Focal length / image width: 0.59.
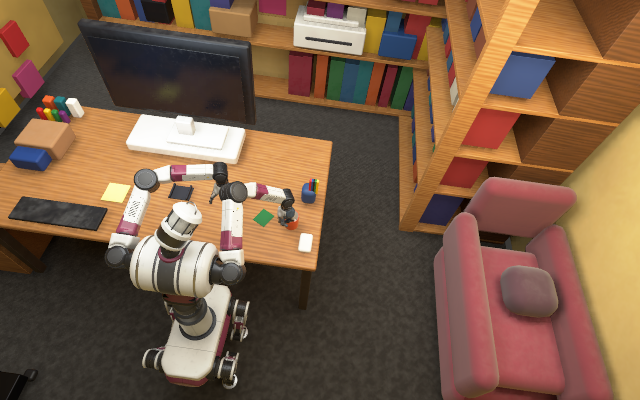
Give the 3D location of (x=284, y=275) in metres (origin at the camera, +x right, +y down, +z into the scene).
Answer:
(-0.267, 0.568, 2.898)

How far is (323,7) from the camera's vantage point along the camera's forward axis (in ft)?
10.567

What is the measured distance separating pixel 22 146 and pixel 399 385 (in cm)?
279.8

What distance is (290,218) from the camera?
2102mm

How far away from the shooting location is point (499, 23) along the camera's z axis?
67.69 inches

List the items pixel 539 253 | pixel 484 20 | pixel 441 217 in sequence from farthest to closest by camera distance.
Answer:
1. pixel 441 217
2. pixel 539 253
3. pixel 484 20

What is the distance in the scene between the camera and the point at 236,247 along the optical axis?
5.345 feet

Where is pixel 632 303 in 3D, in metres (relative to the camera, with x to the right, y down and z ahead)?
(1.575, 0.522, 1.942)

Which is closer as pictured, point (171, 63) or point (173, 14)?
point (171, 63)

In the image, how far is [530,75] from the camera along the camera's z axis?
78.21 inches

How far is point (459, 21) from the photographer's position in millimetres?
2547

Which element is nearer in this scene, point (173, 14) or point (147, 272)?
point (147, 272)

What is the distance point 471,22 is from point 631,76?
3.194ft

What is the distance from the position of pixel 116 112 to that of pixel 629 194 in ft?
10.511

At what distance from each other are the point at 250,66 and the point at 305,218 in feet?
3.001

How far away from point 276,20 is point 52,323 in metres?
3.030

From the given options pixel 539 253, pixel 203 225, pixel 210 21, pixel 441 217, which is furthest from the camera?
pixel 210 21

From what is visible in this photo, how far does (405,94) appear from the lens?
381.1 centimetres

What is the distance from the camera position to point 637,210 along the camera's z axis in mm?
1990

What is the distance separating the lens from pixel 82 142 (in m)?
2.529

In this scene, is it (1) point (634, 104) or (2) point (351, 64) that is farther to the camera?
(2) point (351, 64)

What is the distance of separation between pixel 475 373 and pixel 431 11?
2.630 metres

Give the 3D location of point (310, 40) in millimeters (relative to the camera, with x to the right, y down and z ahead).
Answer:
(-83, -1393, 3366)
